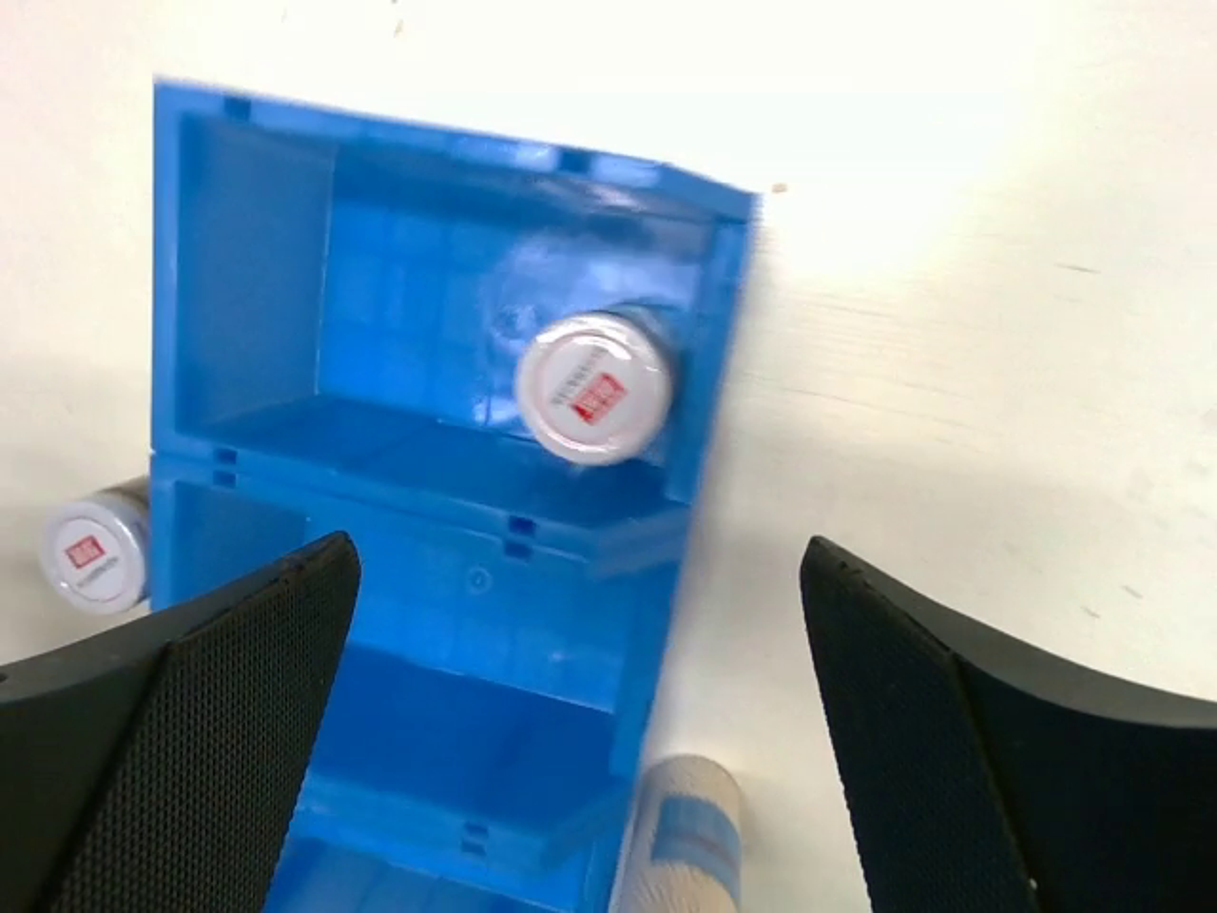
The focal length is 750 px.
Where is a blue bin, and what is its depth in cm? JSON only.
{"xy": [362, 271], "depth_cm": 40.6}
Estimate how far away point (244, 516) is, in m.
0.391
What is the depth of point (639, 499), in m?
0.345
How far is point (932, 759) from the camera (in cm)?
8.9
